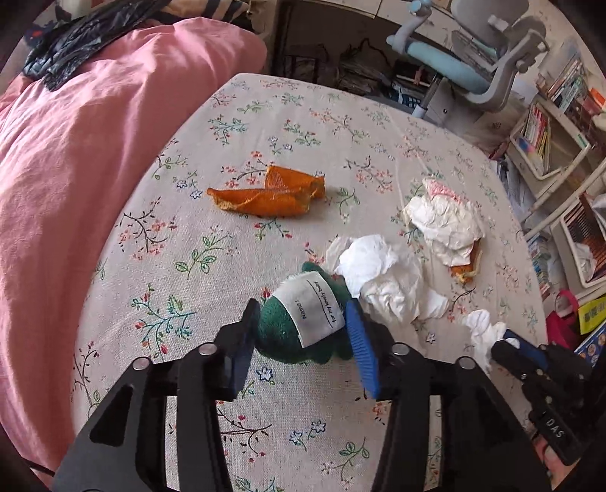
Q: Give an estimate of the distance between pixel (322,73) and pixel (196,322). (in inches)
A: Roughly 55.3 inches.
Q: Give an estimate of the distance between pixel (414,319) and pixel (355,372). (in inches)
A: Roughly 2.5 inches.
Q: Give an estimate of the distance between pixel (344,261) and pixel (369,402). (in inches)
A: Roughly 3.9 inches.
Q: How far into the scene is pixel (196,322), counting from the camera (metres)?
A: Roughly 0.128 metres.
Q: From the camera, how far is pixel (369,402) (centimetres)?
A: Roughly 12.2 centimetres.
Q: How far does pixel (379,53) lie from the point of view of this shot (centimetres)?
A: Roughly 106.4 centimetres.
